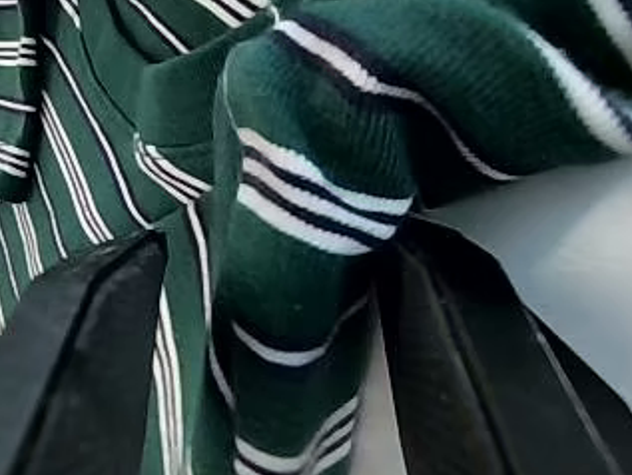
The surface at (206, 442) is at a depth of 0.097 m.
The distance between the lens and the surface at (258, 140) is 0.077 m.
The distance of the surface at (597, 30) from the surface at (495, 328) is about 0.038 m.
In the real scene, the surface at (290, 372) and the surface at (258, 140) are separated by 0.034 m, point to point.
